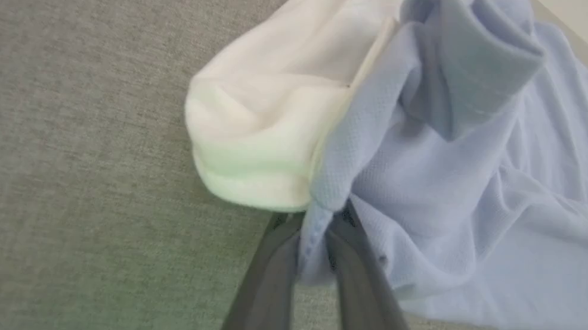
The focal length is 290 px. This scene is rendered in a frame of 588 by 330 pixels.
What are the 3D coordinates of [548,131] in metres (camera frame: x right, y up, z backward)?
(0.199, 0.026, -0.215)

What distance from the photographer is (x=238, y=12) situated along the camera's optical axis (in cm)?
14.1

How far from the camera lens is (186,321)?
105 millimetres

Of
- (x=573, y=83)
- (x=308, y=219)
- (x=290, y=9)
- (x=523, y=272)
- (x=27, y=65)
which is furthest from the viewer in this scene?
(x=573, y=83)

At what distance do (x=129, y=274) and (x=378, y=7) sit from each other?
0.510 feet

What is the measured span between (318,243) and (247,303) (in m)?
0.028

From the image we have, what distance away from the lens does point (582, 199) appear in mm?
203

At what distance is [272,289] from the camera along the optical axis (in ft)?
0.214

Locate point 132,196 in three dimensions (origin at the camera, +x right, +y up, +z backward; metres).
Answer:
(-0.058, -0.012, -0.107)

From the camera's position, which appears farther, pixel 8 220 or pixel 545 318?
pixel 545 318

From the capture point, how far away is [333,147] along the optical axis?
81 millimetres

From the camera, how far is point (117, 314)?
0.321 feet

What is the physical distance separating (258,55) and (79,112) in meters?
0.071

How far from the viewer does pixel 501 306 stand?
0.153 meters

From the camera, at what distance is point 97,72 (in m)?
0.112

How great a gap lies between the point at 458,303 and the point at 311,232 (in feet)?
0.370

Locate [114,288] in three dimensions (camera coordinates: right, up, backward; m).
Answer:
(-0.061, -0.042, -0.099)

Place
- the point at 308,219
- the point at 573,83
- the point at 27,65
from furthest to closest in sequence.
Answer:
the point at 573,83 → the point at 27,65 → the point at 308,219

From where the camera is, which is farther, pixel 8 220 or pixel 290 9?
pixel 290 9

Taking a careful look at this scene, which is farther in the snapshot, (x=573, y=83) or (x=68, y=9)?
(x=573, y=83)

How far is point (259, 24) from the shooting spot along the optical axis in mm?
131

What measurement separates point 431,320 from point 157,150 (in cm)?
15.3

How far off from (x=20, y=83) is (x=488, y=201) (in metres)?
0.214
